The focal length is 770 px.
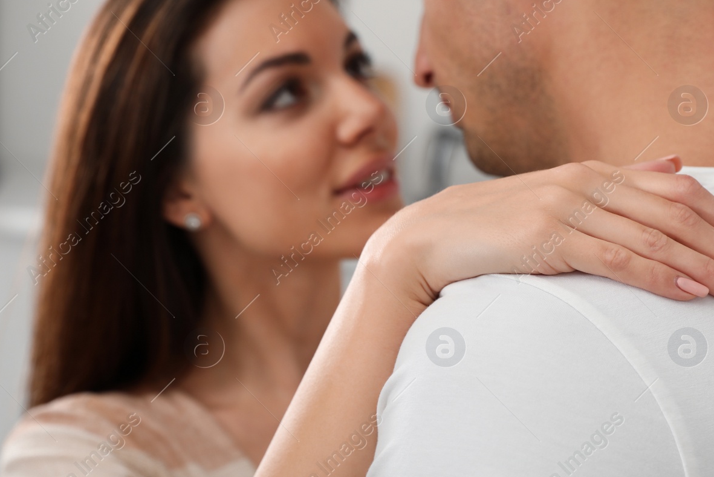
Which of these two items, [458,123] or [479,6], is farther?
[458,123]

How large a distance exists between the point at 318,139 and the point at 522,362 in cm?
74

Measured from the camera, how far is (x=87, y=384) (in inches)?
46.1

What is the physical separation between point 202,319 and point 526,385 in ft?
3.00

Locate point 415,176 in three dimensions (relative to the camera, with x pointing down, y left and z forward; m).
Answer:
(-0.15, -0.14, 1.91)

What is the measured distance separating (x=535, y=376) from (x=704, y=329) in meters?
0.11

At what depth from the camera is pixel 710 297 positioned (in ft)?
1.52

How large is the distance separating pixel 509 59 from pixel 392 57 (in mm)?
1187

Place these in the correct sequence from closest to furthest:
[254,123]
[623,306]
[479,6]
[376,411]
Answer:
[623,306] < [376,411] < [479,6] < [254,123]

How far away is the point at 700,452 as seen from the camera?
1.37 feet

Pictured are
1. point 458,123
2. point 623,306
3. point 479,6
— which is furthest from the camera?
point 458,123

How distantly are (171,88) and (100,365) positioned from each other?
0.44 m

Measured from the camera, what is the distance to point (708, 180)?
52cm

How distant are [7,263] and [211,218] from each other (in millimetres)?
697

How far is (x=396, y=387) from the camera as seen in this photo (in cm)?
47

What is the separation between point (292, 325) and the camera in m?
1.26

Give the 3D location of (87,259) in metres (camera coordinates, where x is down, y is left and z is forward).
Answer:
(0.03, 0.40, 1.14)

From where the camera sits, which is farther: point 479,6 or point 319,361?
point 479,6

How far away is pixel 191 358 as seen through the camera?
1.22 m

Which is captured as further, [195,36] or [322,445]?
[195,36]

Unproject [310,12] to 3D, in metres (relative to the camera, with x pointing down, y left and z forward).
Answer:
(-0.34, 0.07, 1.15)

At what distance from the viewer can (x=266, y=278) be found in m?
1.24

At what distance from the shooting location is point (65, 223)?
1124 mm
